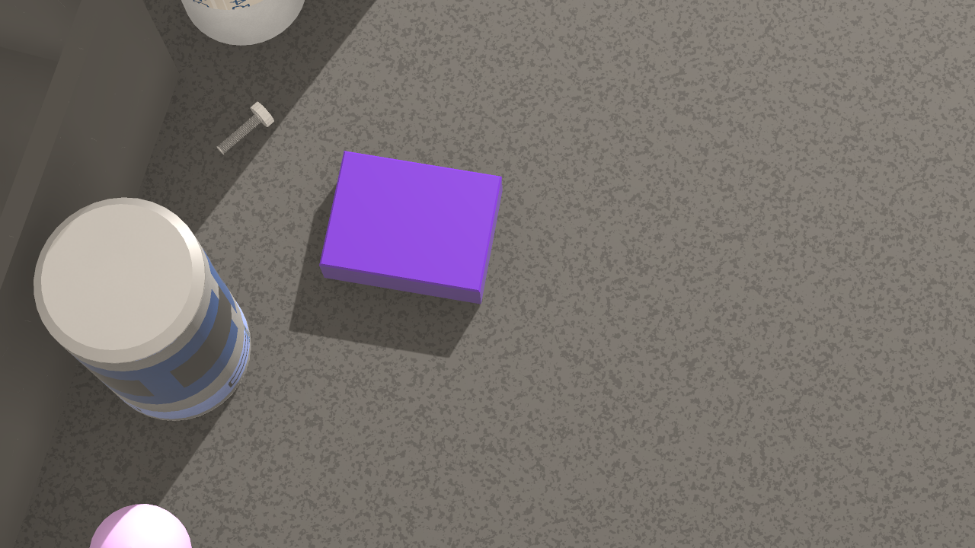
- The bolt at (247, 126) — depth?
- 791mm.
- Next, the distance between the bolt at (247, 126) and the point at (367, 545).
- 201mm.
- Please tell me the depth of the can at (142, 308) as seen from the camera.
- 649mm.
